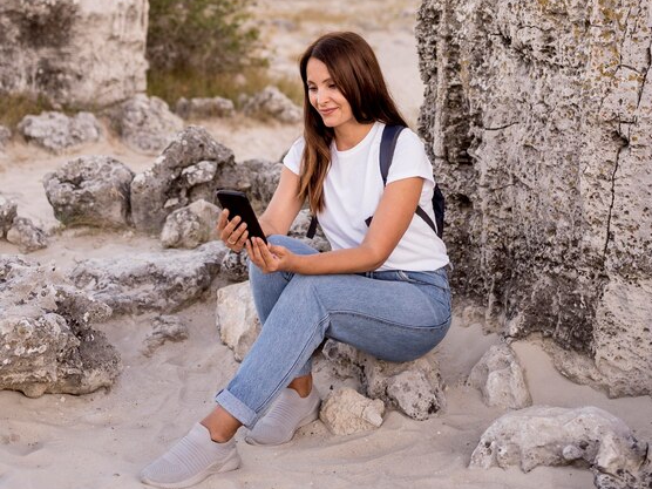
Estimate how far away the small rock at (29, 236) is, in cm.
521.5
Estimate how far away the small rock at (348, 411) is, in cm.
345.7
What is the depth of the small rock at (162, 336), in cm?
433.6
